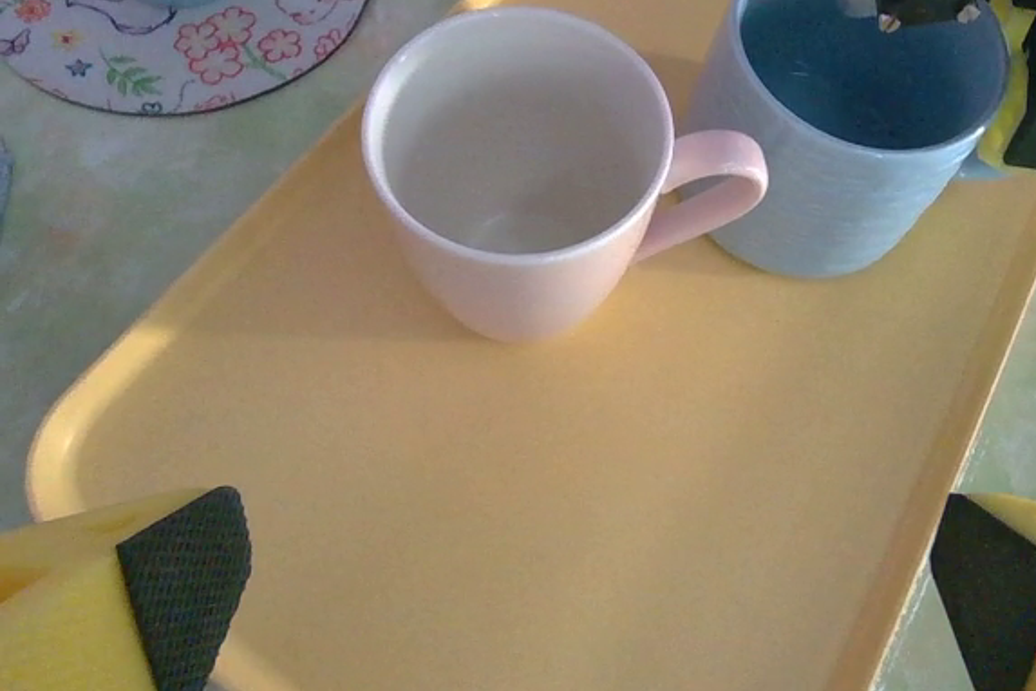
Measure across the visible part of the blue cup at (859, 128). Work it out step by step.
Actual size ≈ 8.7 cm
Edge pixels: (705, 66), (958, 169)
Apparent size = √((958 − 705)² + (169 − 66)²) = 273 px
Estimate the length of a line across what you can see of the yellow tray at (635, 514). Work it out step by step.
Actual size ≈ 30.7 cm
Edge pixels: (82, 379), (956, 468)
Apparent size = √((956 − 82)² + (468 − 379)²) = 879 px
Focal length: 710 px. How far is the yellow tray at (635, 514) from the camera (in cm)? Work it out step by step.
Distance from the camera = focal length × actual size ÷ apparent size = 710 × 30.7 ÷ 879 = 24.8 cm
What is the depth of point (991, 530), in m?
0.085
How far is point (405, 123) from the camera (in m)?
0.201
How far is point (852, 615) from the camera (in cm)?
23.3
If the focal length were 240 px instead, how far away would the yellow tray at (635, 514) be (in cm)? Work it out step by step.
Distance from the camera = focal length × actual size ÷ apparent size = 240 × 30.7 ÷ 879 = 8.4 cm
